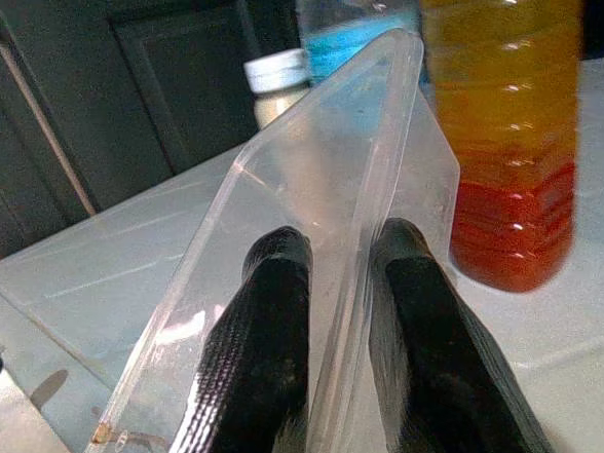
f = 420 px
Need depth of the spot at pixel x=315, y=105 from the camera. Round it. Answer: 7in
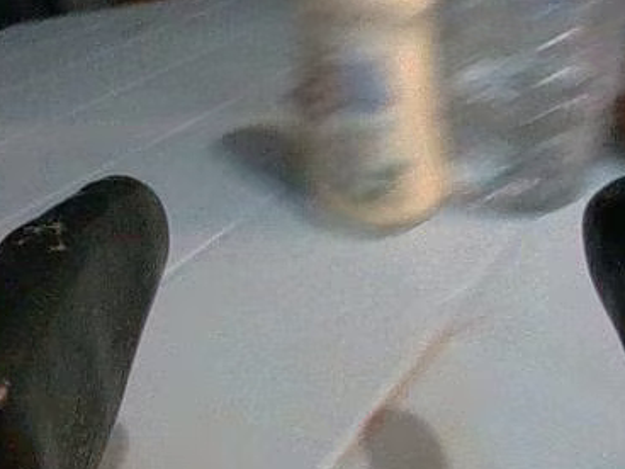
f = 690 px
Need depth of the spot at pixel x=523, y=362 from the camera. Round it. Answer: 8in
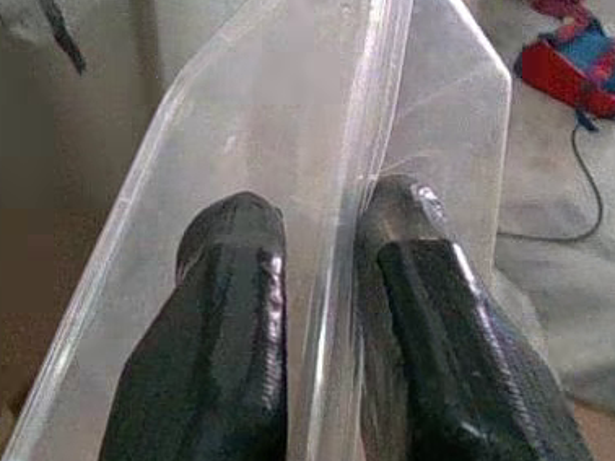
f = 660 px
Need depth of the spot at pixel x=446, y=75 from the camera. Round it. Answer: 5in
